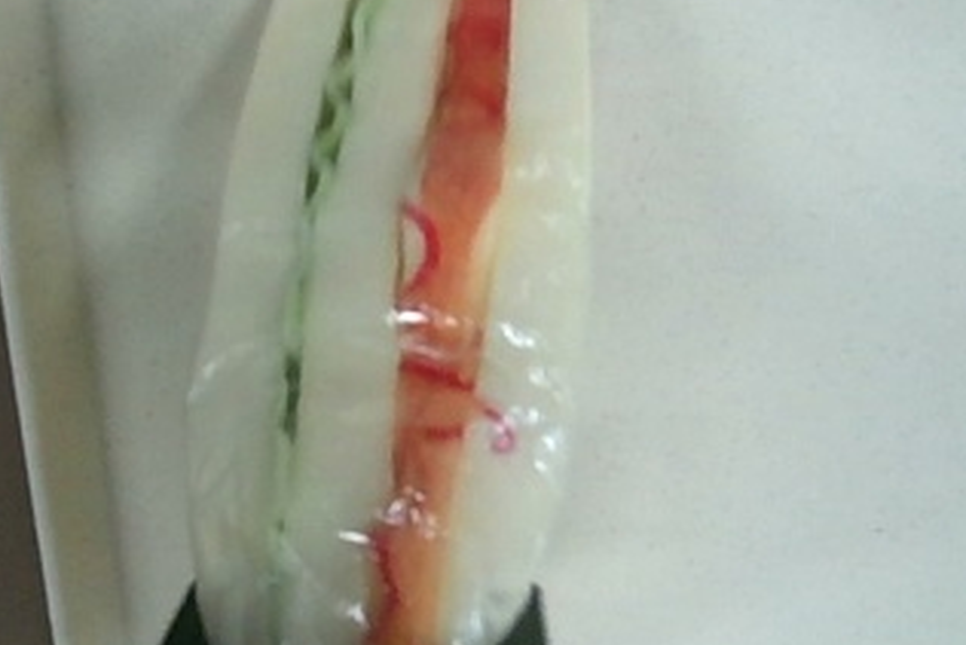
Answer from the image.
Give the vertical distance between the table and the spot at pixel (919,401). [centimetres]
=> 0.0 cm
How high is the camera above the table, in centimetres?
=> 20.7 cm
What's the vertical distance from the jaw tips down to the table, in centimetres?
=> 6.8 cm
